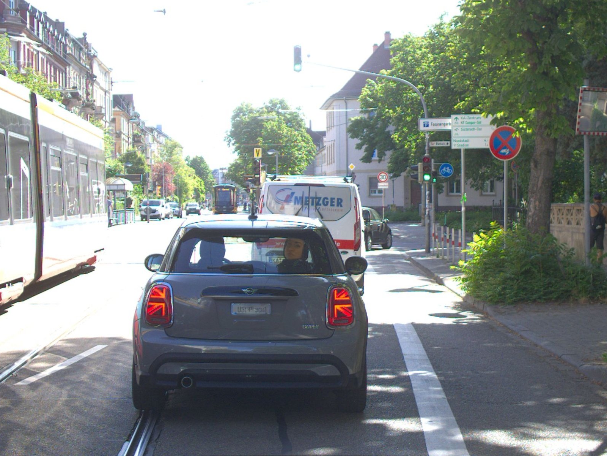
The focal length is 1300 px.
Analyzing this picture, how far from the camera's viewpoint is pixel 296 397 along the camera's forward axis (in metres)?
10.0

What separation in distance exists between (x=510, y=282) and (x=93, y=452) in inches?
515

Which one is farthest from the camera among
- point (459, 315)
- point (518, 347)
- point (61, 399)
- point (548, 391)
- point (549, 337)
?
point (459, 315)

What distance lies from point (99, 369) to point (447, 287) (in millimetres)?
14936

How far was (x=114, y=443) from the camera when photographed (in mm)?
8393

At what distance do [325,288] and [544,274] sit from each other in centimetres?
1179

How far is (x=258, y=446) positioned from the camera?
827 centimetres

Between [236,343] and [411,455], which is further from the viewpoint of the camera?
[236,343]

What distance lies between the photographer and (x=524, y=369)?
1276cm

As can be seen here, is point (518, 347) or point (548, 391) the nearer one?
point (548, 391)

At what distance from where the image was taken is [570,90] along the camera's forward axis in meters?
20.8

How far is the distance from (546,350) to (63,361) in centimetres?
552

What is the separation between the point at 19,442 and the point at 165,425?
1.10 meters

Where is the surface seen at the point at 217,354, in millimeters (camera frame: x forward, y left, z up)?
(8810, 580, -848)

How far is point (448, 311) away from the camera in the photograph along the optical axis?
777 inches

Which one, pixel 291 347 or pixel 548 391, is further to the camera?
pixel 548 391

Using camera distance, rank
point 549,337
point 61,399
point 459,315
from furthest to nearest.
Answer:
point 459,315 → point 549,337 → point 61,399

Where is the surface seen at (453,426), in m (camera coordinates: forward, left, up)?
(9.16, -1.05, -1.38)

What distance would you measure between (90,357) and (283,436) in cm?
475

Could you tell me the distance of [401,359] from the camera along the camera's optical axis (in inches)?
521

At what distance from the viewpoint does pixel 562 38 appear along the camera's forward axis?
20169 mm

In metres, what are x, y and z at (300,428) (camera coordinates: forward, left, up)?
(8.94, 0.02, -1.36)

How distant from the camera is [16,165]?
17663 millimetres
